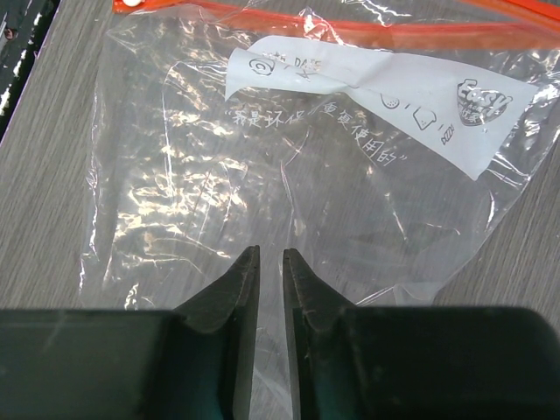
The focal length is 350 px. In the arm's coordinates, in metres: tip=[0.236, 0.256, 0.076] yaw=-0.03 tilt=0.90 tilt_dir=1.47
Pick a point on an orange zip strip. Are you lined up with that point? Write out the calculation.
Orange zip strip: at (502, 35)
Spot straight below the gripper: (262, 245)
Gap right in the image: about 0.157 m
Gap up in the image: about 0.136 m
Image right, in the arm's axes = (cos(yaw), sin(yaw)) = (cos(-0.03), sin(-0.03)) = (1.000, -0.030)
Image up, in the arm's axes = (-sin(yaw), cos(yaw)) = (0.030, 1.000)
Move = gap right * image right + gap up * image up = 0.157 * (1.000, -0.030) + 0.136 * (0.030, 1.000) = (0.161, 0.131) m
New position = tip + move = (0.236, 0.256) + (0.161, 0.131) = (0.397, 0.387) m
Distance to move = sqrt(0.161^2 + 0.131^2) = 0.208 m
Lined up (within 0.02 m)? 0.208 >= 0.02, so no
